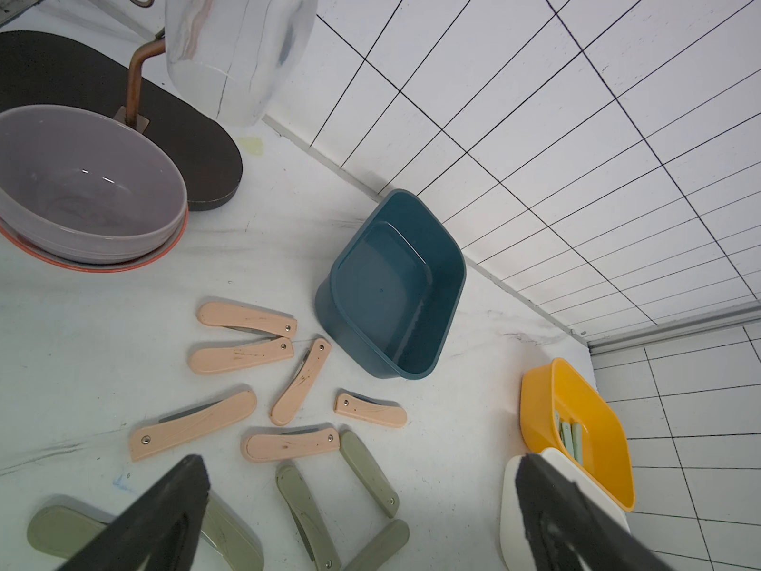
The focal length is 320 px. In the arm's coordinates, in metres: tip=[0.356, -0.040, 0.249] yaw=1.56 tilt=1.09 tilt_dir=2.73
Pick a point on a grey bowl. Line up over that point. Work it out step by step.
Grey bowl: at (79, 183)
Going straight down, the gripper lands at: (187, 469)
Gap right in the picture ~ -0.128 m
Gap up in the picture ~ 0.187 m
Picture right, in the arm's axes = (cos(yaw), sin(yaw)) = (cos(1.56), sin(1.56)) = (0.011, 1.000)
Picture up, in the arm's axes = (-sin(yaw), cos(yaw)) = (-1.000, 0.011)
Move = gap right * picture right + gap up * picture up = -0.128 * (0.011, 1.000) + 0.187 * (-1.000, 0.011) = (-0.188, -0.126) m
Goal = tip + move = (0.356, -0.040) + (-0.188, -0.126) = (0.168, -0.166) m
Length of the move = sqrt((-0.188)**2 + (-0.126)**2) = 0.226 m
Already lined up (within 0.02 m)? 0.226 >= 0.02, so no
